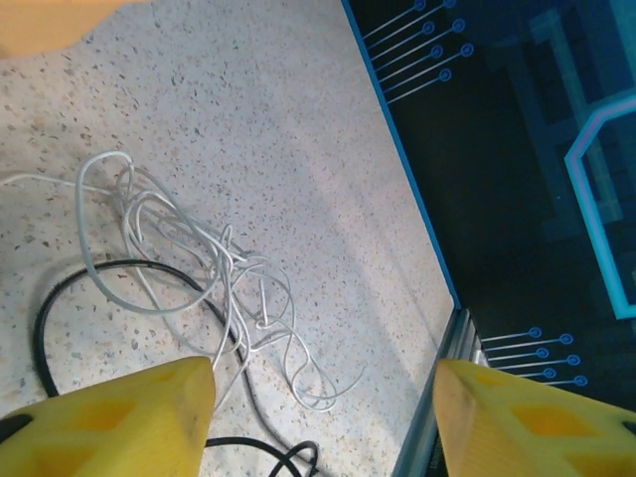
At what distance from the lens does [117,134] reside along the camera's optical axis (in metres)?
0.187

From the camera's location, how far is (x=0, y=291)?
131mm

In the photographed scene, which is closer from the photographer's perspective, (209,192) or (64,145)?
(64,145)

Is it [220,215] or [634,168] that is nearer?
[220,215]

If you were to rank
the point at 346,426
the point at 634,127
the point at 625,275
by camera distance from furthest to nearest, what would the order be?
1. the point at 625,275
2. the point at 634,127
3. the point at 346,426

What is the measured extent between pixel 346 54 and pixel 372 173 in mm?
170

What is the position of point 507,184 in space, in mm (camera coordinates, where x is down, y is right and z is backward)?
(-80, 284, -577)

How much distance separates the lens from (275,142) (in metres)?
0.303

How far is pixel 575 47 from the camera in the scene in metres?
0.500

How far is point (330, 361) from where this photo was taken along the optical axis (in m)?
0.280

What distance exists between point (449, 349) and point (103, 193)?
18.43 inches

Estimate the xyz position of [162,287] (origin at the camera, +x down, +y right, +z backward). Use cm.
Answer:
(2.4, -7.4, -18.4)

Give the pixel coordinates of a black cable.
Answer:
(45, 313)

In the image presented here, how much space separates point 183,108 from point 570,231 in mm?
556

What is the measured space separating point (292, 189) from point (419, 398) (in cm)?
25.1

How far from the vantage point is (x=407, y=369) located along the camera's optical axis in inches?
15.17

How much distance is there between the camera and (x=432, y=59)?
580 mm

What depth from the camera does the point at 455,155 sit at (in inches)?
23.60
